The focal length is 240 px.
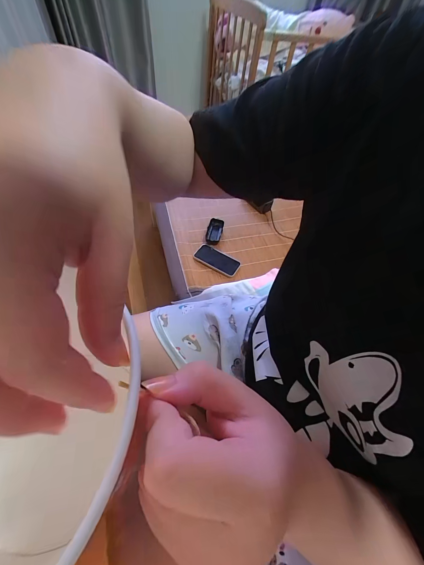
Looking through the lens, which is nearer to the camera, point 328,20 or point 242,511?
point 242,511

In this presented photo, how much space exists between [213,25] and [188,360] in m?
1.998

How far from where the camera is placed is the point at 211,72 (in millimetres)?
1637

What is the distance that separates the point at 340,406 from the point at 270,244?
0.645 m

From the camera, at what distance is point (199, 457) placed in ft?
0.293

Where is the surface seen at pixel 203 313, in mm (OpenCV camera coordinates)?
(-17, 64, 503)

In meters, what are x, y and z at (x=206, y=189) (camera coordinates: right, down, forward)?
(-0.008, -0.122, 0.318)

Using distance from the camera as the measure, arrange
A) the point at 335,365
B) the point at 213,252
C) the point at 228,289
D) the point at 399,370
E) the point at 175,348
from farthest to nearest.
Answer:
the point at 213,252
the point at 228,289
the point at 175,348
the point at 335,365
the point at 399,370

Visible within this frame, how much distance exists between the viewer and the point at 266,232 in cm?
88.6

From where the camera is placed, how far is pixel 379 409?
221mm

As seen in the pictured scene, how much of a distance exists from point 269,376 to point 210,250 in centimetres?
51.1

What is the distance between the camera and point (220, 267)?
2.553 feet

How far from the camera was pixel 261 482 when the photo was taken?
9.5 centimetres

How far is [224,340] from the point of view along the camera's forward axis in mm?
456

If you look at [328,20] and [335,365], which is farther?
[328,20]

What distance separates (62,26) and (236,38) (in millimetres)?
888

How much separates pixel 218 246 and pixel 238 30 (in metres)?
1.328

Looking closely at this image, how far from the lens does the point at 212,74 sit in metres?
1.656

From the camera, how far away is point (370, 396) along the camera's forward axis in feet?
0.768

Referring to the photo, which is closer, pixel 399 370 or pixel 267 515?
pixel 267 515

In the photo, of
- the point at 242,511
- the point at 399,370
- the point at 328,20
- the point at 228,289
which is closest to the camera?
the point at 242,511

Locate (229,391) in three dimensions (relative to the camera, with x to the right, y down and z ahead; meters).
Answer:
(0.010, 0.061, 0.134)

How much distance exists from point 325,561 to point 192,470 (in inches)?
7.36
